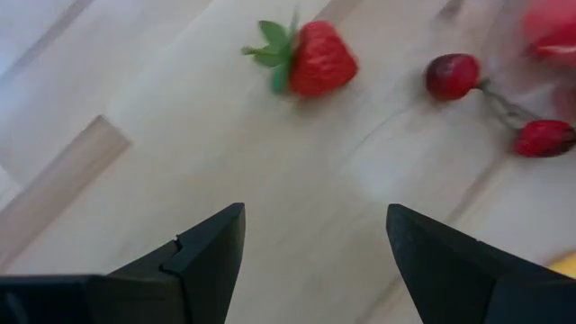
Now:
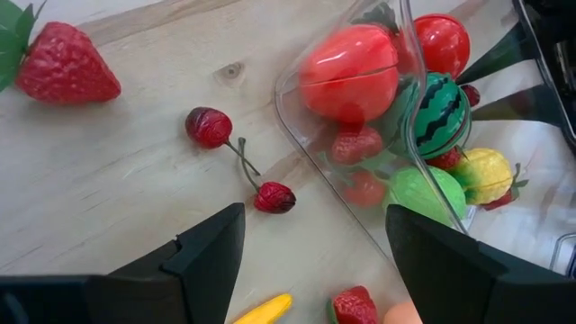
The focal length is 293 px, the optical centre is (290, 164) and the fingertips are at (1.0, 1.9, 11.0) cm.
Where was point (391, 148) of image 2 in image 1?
out of view
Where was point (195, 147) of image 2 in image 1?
[436, 102]
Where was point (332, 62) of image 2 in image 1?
out of view
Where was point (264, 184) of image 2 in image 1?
[527, 125]
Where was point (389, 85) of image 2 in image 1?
out of view
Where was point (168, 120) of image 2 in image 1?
[403, 82]
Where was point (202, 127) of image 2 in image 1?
[449, 76]
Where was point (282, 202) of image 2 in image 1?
[560, 143]
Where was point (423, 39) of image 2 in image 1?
out of view
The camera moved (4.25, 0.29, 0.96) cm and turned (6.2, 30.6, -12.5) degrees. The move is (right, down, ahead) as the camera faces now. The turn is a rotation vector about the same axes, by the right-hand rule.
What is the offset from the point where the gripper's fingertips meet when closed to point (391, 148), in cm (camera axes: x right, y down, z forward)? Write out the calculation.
Same point in image 1: out of view, so can't triangulate
Estimated depth ≈ 18.8 cm
Right of the camera = (x - centre x) * depth / focal length = (391 - 290) * 18.8 / 293 = 6.5 cm
Down from the camera = (y - centre y) * depth / focal length = (148 - 164) * 18.8 / 293 = -1.0 cm
From the fingertips = (right, down, depth) - fingertips = (6.5, -1.0, 18.8) - (1.0, 1.9, 11.0) = (5.5, -2.9, 7.8) cm
Between the fingers? no
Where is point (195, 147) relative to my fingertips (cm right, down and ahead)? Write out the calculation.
Same point in image 1: (436, 102)
Lens distortion: small
With the camera's turn undone = (436, 102) rotated by (-6.2, -30.6, 12.5) degrees = (274, 153)
Shift in x = 274 - 195 = 79 px
Pixels from centre = 274 - 290 = -16 px
Depth = (focal length * move right - pixels from centre * move ahead) / shift = (293 * 4.25 - (-16) * 0.96) / 79 = (1245.25 - (-15.36)) / 79 = 1260.61 / 79 = 16.0 cm
Right of the camera = (x - centre x) * depth / focal length = (195 - 290) * 16.0 / 293 = -5.2 cm
Down from the camera = (y - centre y) * depth / focal length = (147 - 164) * 16.0 / 293 = -0.9 cm
From the fingertips = (right, down, depth) - fingertips = (-5.2, -0.9, 16.0) - (1.0, 1.9, 11.0) = (-6.2, -2.8, 5.0) cm
Between the fingers? no
